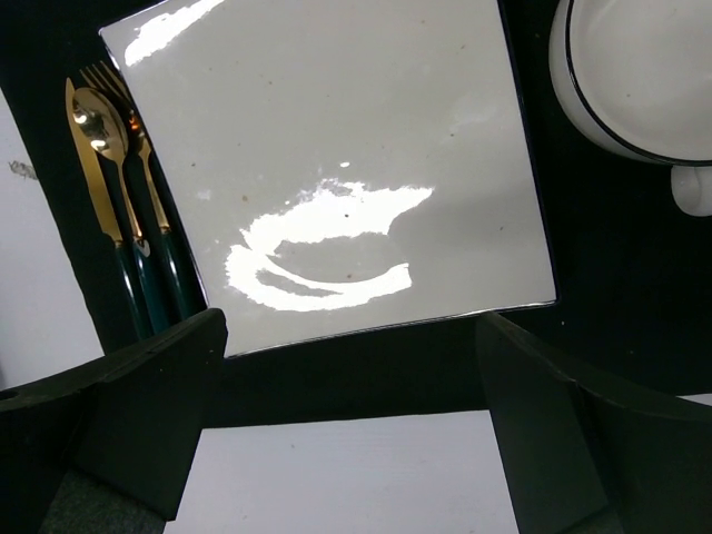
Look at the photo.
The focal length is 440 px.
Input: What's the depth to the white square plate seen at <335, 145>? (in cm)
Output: Approximately 24.7 cm.
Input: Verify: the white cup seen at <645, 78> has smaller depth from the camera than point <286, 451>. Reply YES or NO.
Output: YES.
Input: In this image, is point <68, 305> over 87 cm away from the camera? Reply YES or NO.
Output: NO.
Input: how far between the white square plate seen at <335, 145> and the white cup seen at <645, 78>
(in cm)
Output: Approximately 15.6 cm.
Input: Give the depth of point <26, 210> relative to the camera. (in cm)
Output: Approximately 33.8 cm.
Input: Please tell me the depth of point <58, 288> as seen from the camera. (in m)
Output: Approximately 0.351 m.
